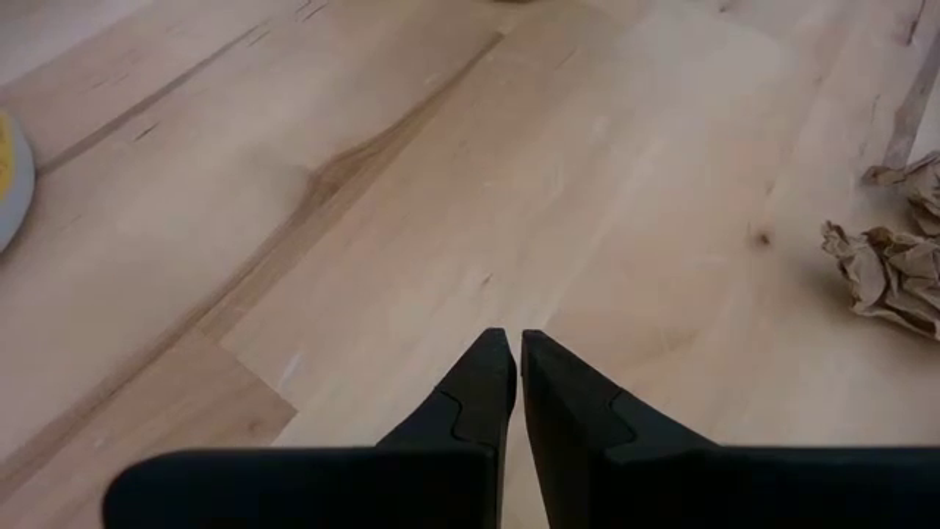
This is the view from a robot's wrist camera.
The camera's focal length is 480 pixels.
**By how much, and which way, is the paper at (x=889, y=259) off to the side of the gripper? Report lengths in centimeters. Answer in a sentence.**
The arm's lateral step to align the jaws with the paper at (x=889, y=259) is 12.8 centimeters to the right.

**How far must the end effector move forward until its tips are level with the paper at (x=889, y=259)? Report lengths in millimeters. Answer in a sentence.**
The fingertips would draw even with the paper at (x=889, y=259) after a forward move of 53 millimeters.

